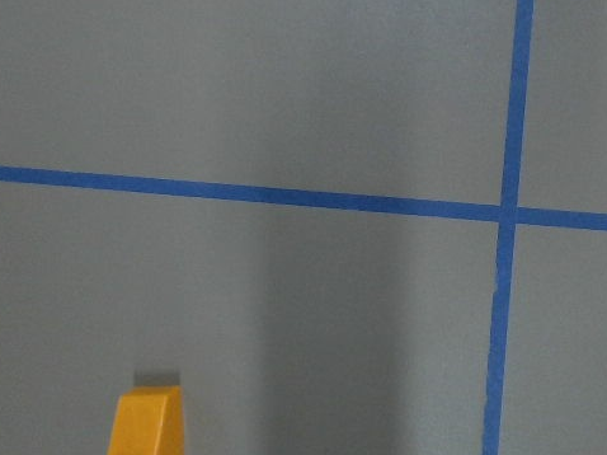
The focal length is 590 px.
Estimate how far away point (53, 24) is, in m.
0.386
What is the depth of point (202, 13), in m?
0.374
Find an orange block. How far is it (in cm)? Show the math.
Location: (146, 439)
Edges: (112, 436), (183, 436)
Size in pixels = 183 - 112 = 71 px
True size: about 4.2 cm
Distance = focal length * true size / size in pixels = 590 * 4.2 / 71 = 34.9 cm
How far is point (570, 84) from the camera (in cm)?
34.6
